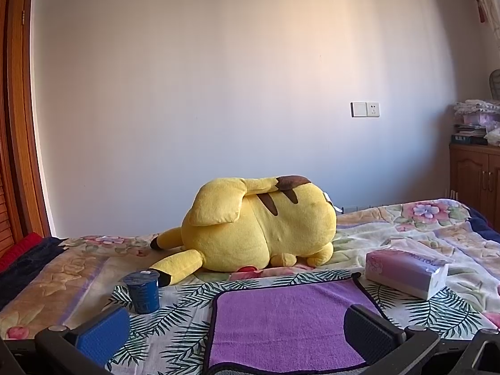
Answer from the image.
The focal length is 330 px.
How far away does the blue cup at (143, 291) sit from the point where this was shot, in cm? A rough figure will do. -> Around 56 centimeters
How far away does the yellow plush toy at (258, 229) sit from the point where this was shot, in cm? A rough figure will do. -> Around 78 centimeters
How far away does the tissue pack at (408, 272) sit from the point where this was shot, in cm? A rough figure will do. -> Around 55 centimeters
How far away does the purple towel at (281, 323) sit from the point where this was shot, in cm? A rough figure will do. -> Around 51 centimeters
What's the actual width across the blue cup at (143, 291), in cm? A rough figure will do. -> Around 6 centimeters
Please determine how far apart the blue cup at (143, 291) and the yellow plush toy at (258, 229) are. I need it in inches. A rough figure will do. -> Around 13 inches
